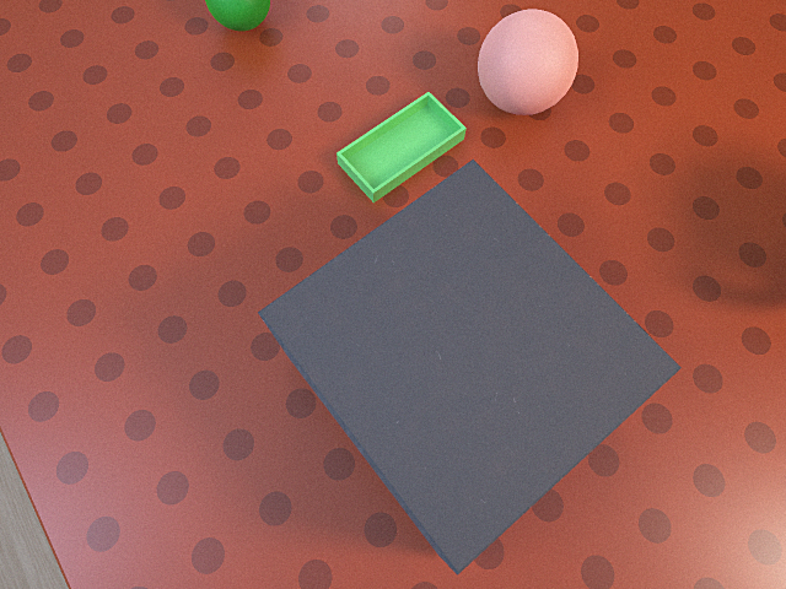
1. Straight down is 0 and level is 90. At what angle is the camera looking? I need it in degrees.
21
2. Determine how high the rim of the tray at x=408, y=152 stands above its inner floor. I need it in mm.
9
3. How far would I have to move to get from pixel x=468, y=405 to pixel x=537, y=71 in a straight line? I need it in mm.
189
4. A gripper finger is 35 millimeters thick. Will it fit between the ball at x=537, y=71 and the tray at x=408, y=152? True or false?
false
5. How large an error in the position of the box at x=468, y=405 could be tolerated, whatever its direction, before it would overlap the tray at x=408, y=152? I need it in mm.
44
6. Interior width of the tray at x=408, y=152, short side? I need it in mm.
30
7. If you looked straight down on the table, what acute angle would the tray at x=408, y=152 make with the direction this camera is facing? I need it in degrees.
50
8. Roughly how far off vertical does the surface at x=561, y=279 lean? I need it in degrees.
90
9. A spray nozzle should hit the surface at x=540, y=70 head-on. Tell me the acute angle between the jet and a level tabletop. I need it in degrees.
40
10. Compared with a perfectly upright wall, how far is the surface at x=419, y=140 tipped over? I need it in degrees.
90
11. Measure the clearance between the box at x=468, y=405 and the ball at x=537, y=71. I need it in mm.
76
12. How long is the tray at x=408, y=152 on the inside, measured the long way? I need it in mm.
65
